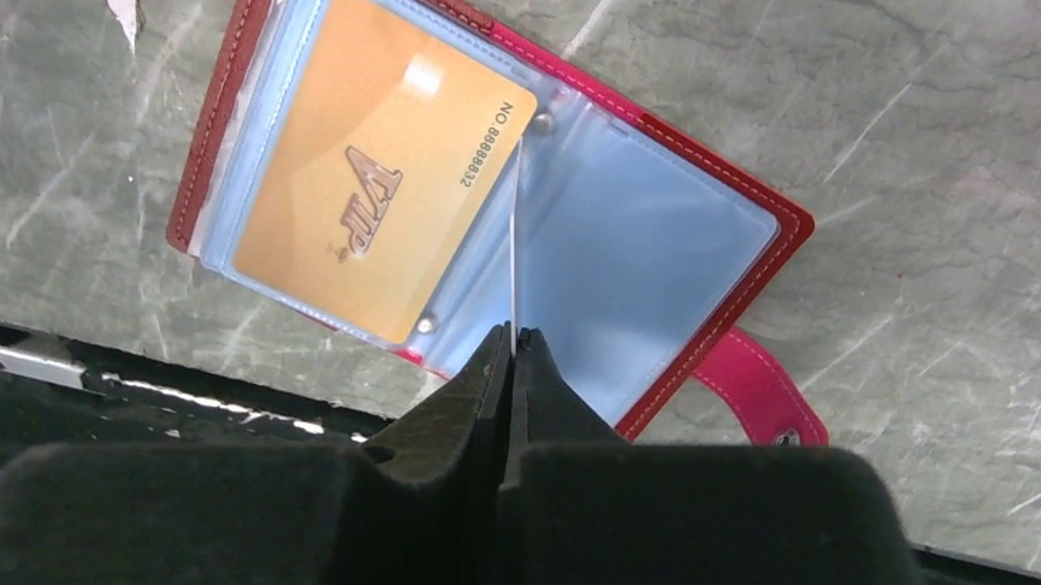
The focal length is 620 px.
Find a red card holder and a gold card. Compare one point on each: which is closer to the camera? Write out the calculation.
Red card holder: at (721, 357), depth ~ 19.2 cm
Gold card: at (405, 123), depth ~ 15.5 cm
Depths: 15.5 < 19.2
Closer: gold card
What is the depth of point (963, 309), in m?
0.18
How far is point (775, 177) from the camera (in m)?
0.17
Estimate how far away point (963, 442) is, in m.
0.21
